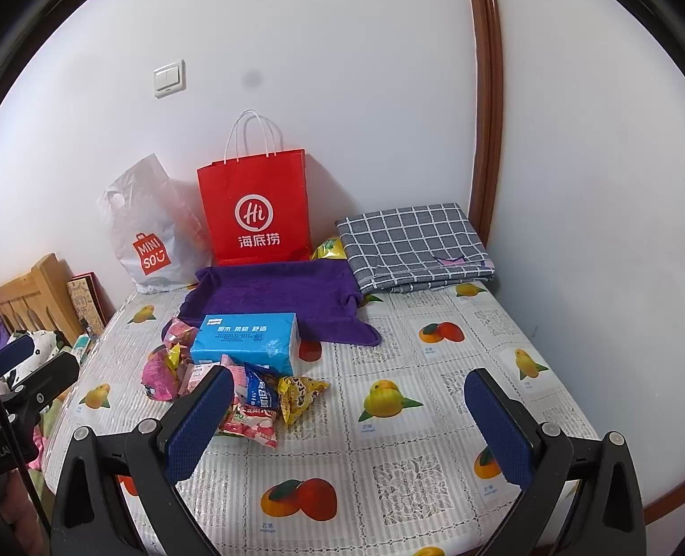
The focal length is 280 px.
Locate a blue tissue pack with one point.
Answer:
(244, 341)

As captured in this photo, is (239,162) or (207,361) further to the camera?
(239,162)

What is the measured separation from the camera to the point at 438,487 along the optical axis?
0.732ft

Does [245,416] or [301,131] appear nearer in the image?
[245,416]

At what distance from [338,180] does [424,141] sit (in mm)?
245

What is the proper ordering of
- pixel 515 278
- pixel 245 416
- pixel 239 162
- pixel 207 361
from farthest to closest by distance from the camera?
1. pixel 515 278
2. pixel 239 162
3. pixel 207 361
4. pixel 245 416

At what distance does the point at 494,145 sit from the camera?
578mm

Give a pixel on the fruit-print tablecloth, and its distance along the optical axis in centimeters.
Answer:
(411,432), 29.0 centimeters

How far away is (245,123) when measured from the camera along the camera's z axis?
0.55 meters

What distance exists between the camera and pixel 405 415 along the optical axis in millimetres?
313

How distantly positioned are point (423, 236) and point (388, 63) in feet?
1.47

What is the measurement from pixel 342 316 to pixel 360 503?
28.6cm

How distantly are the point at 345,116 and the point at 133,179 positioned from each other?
492 millimetres

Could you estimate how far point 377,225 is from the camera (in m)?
0.66

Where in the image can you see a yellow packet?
(328, 248)

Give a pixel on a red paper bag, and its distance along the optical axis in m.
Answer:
(257, 209), 0.552 m

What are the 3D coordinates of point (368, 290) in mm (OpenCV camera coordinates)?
(50, 24, 531)

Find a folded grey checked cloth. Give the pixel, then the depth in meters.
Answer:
(411, 245), 0.634 meters

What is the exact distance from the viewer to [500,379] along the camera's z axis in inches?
13.37

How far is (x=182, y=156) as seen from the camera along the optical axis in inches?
22.00

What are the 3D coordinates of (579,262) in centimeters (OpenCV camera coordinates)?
(46.1, -3.7, 38.8)

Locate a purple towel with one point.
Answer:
(272, 294)

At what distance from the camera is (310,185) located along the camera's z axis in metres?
0.65
